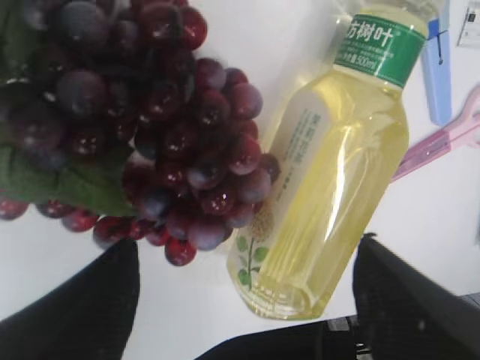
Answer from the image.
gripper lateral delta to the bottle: right 4.9 cm
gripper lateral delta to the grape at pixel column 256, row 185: right 0.5 cm
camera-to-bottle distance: 18.9 cm
